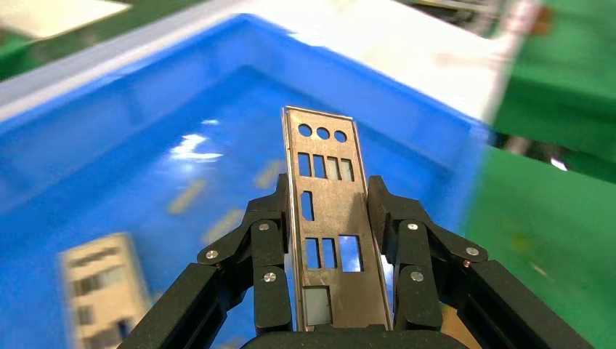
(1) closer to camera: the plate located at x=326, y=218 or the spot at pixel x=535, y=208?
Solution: The plate located at x=326, y=218 is closest.
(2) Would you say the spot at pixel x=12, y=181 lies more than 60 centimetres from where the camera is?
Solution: No
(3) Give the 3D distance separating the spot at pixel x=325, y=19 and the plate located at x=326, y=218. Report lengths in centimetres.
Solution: 55.6 centimetres or so.
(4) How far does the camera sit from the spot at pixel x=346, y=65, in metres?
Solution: Depth: 0.390 metres.
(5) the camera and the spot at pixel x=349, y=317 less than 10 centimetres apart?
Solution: No
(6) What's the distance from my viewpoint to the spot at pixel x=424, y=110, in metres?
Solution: It's 0.377 metres away.
